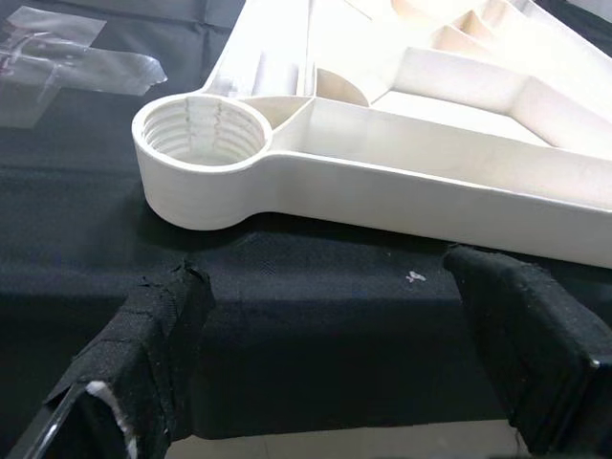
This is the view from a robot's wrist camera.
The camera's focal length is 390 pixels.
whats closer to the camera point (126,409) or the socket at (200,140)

Point (126,409) is nearer the lens.

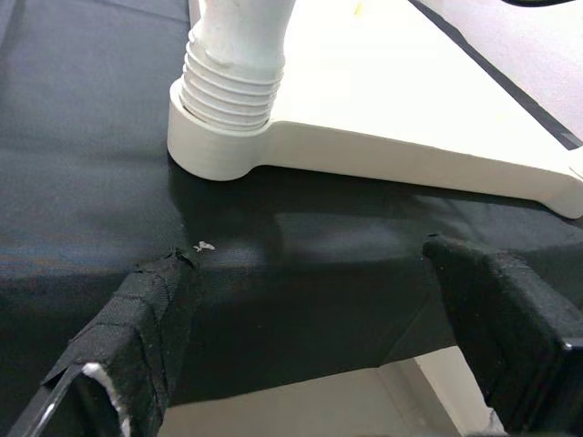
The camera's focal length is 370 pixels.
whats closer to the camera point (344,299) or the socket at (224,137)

The socket at (224,137) is nearer the lens.

